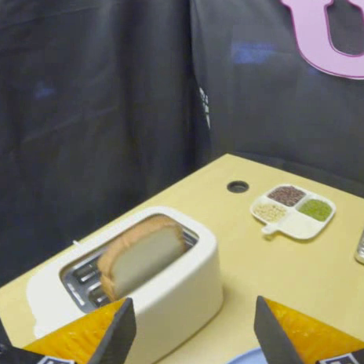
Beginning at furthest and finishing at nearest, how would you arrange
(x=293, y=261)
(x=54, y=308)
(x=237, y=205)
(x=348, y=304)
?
1. (x=237, y=205)
2. (x=293, y=261)
3. (x=348, y=304)
4. (x=54, y=308)

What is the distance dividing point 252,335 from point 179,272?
19.5cm

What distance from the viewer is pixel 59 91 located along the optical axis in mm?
568

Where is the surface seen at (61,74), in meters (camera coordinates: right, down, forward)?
(-0.310, -0.321, 0.554)

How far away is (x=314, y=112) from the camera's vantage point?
59.6cm

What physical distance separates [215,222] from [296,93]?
44.7 centimetres

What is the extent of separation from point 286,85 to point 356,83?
0.20 metres

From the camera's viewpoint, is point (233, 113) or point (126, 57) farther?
point (233, 113)

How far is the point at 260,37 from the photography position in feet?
1.92

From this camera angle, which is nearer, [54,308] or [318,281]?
[54,308]

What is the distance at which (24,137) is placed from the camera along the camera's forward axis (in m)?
0.56

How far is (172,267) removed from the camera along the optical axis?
0.714 feet

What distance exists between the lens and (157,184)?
2.825ft

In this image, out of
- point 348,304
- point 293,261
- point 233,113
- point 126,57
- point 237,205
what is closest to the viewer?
point 348,304

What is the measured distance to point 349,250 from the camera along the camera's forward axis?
1.257 ft

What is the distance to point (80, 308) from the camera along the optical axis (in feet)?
0.60

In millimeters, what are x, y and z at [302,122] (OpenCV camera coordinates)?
(323, -195, 632)

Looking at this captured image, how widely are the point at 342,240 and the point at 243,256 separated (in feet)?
0.65

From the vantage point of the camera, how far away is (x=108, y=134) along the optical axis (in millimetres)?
693

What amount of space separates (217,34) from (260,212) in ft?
2.03

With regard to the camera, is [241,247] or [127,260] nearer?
[127,260]

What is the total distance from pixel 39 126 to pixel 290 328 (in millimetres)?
675

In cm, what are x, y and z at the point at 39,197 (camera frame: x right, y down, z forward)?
(-39.2, 4.1, 63.0)
